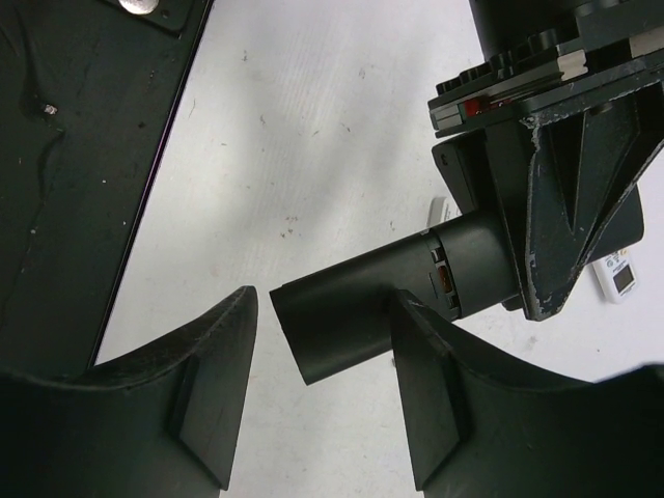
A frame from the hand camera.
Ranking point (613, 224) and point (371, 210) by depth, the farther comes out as point (371, 210).
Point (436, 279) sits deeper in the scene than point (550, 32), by 3.2 cm.
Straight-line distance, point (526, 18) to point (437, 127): 5.0 cm.
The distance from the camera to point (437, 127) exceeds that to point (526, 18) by 3.5 cm.
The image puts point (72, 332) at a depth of 31.5 cm.
